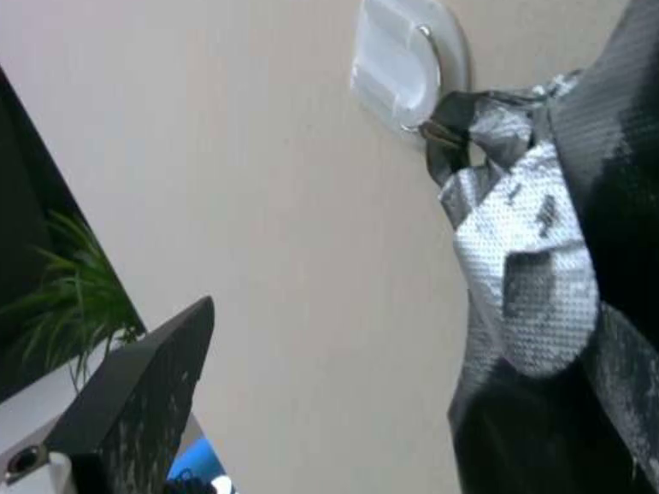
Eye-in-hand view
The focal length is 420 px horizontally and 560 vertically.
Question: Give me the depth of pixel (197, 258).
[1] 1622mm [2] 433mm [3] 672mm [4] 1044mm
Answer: [2]

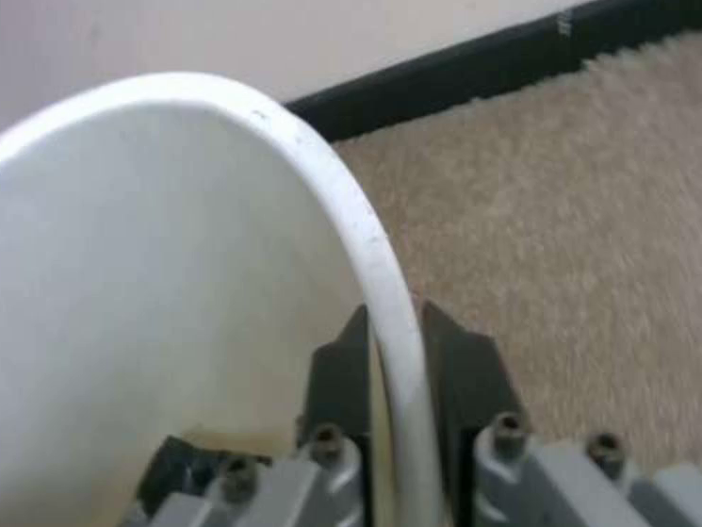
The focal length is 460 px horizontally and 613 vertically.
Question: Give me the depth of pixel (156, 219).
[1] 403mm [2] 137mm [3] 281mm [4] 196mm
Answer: [4]

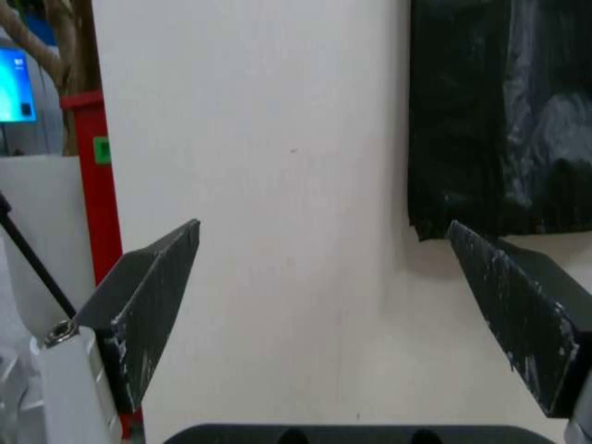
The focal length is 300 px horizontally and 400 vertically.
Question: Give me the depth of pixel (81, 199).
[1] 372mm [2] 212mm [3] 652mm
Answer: [3]

